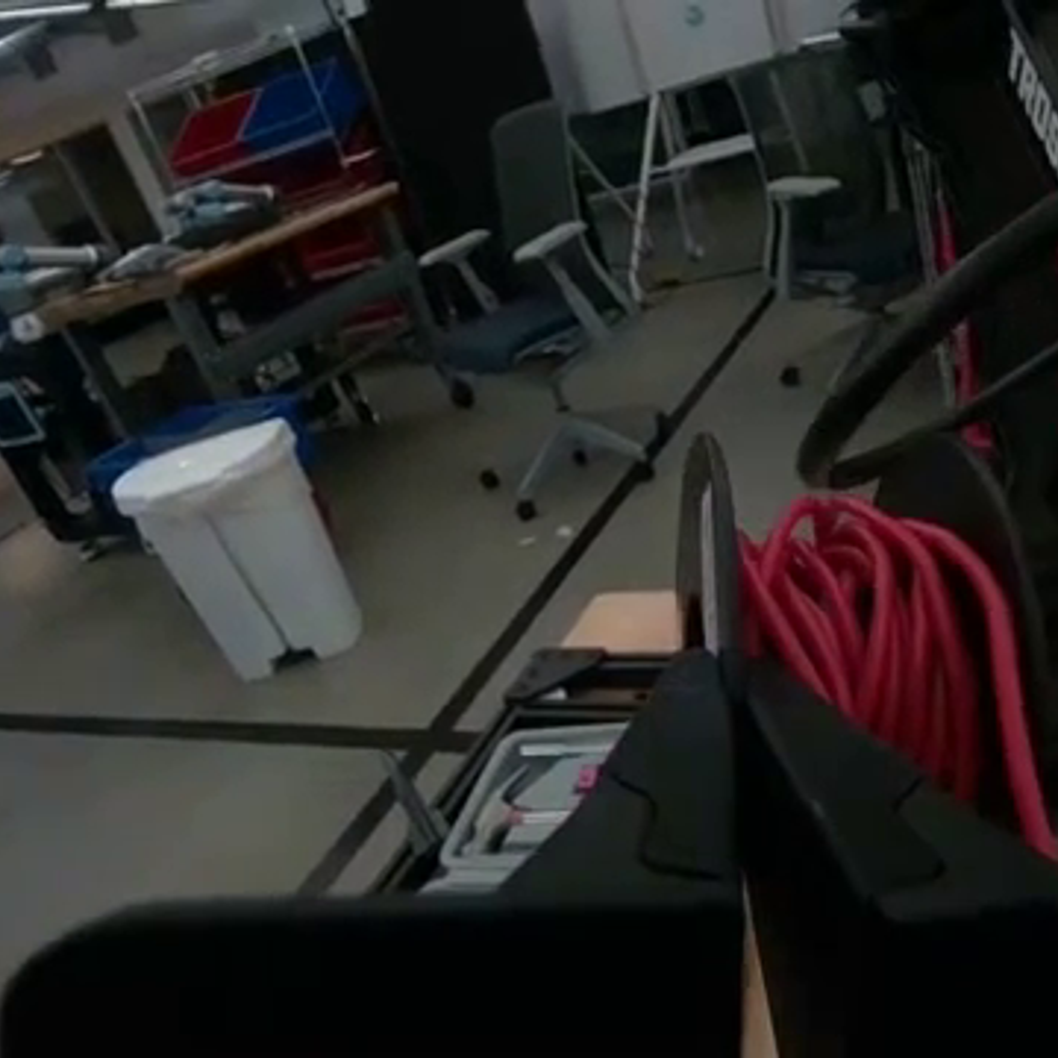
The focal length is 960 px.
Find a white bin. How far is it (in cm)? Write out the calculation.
Position in the image: (216, 501)
Edges: (195, 444), (275, 656)
Apparent span = √((275 − 195)² + (656 − 444)²) = 227 px
Real span ≈ 60.7 cm
Distance from the camera = focal length × real span ÷ apparent span = 960 × 60.7 ÷ 227 = 256.7 cm
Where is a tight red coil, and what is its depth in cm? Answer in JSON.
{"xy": [856, 621], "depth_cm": 12.5}
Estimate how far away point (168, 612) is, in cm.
320.5
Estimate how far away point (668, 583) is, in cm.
245.2
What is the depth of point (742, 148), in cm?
502.4
